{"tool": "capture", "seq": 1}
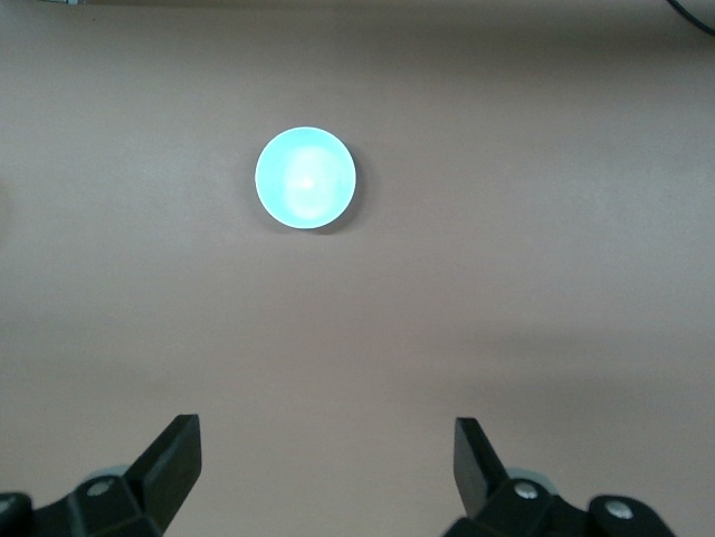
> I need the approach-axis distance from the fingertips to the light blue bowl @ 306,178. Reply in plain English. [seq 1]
It's 408 mm.
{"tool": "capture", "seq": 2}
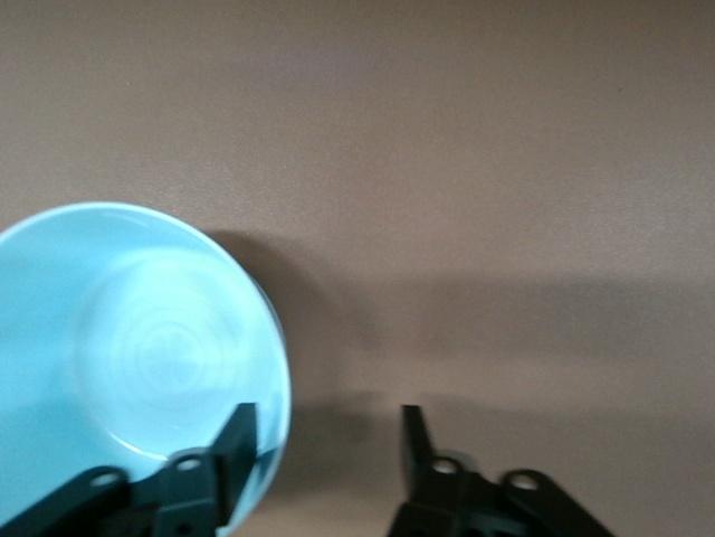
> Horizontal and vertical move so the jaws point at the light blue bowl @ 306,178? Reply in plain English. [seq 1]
Move 54 mm to the left and 131 mm up to align with the light blue bowl @ 306,178.
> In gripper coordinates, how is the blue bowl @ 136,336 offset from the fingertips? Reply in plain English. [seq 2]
81 mm to the left, 31 mm up and 17 mm forward.
